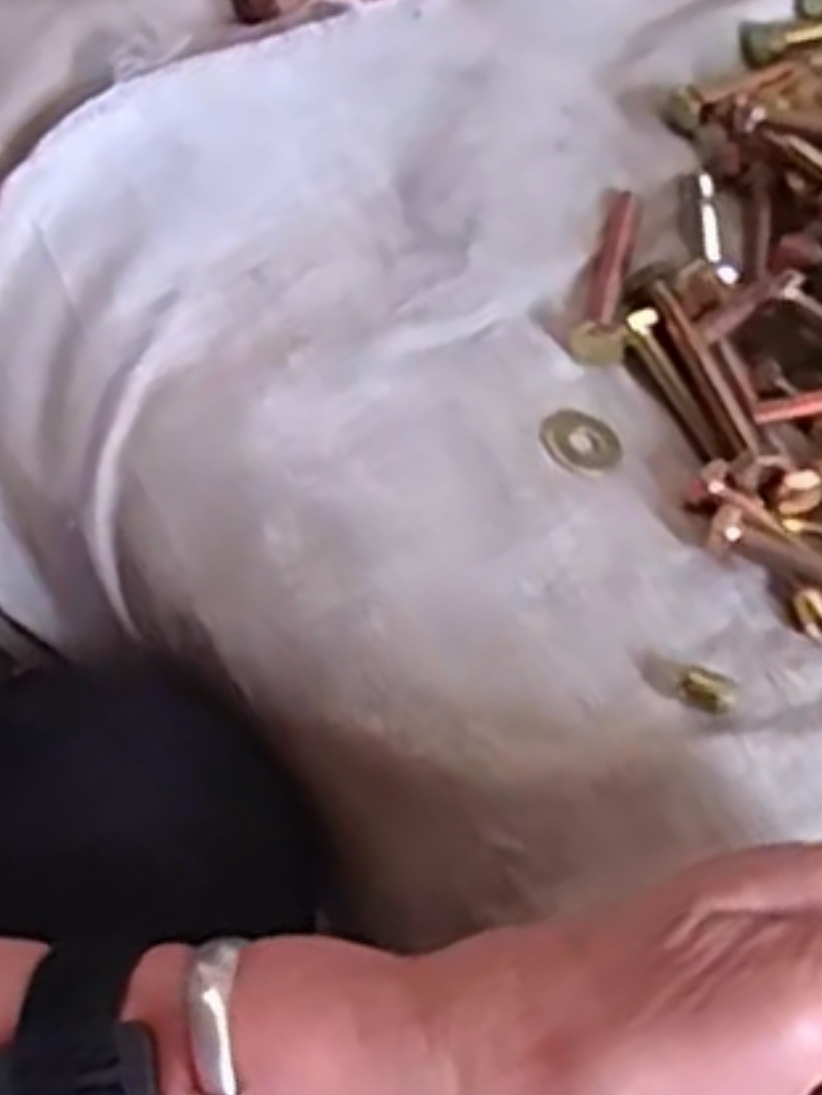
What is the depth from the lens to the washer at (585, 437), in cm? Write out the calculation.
Edge pixels: (540, 441), (621, 441)
Physical size across the view ~ 2.2 cm
Apparent size = 621 - 540 = 81 px
Focal length ~ 1550 px
Distance from the camera = focal length * physical size / apparent size = 1550 * 2.2 / 81 = 42.1 cm
